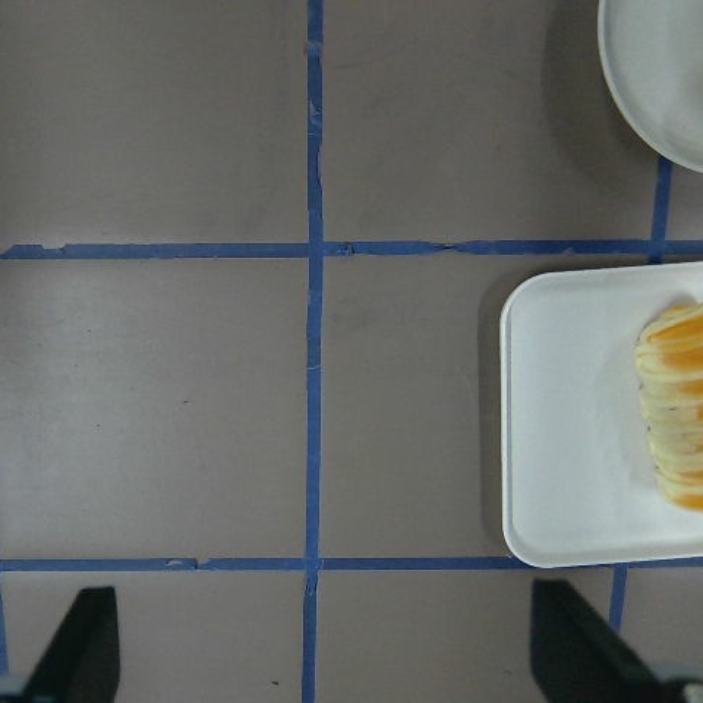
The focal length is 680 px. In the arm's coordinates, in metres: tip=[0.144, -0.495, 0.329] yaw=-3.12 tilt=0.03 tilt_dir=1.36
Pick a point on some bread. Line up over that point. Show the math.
Bread: pixel (684, 355)
Where the gripper would land: (290, 367)
Gap right in the image ≈ 0.259 m
Gap up in the image ≈ 0.009 m
Image right, in the arm's axes = (cos(yaw), sin(yaw)) = (cos(-3.12), sin(-3.12)) = (-1.000, -0.022)
Image up, in the arm's axes = (-sin(yaw), cos(yaw)) = (0.022, -1.000)
Move = gap right · image right + gap up · image up = 0.259 · (-1.000, -0.022) + 0.009 · (0.022, -1.000) = (-0.259, -0.015) m
New position = tip + move = (0.144, -0.495) + (-0.259, -0.015) = (-0.115, -0.510) m
Distance to move = √((-0.259)² + (-0.015)²) = 0.259 m
Lined up before moving (within 0.02 m)? 0.259 ≥ 0.02, so no
